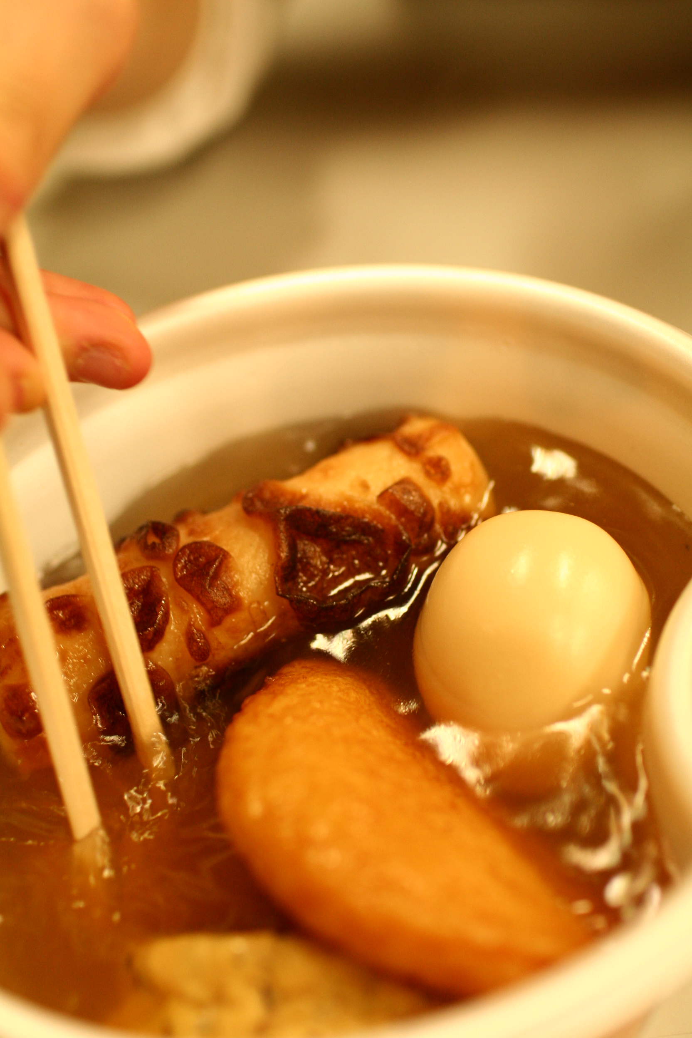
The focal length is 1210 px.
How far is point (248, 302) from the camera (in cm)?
31.5
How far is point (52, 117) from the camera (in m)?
0.233
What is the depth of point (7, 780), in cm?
26.1
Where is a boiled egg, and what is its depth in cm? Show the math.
Location: (530, 623)
Edges: (420, 691), (630, 561)
Span in pixels = √((630 − 420)² + (691 − 561)²) = 247 px
Actual span ≈ 5.2 cm
Depth = focal length × actual span ÷ span in pixels = 1210 × 5.2 ÷ 247 = 25.5 cm
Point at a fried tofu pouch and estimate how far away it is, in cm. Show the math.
Location: (382, 838)
Edges: (242, 710), (531, 972)
Span in pixels = √((531 − 242)² + (972 − 710)²) = 390 px
Actual span ≈ 6.8 cm
Depth = focal length × actual span ÷ span in pixels = 1210 × 6.8 ÷ 390 = 21.1 cm
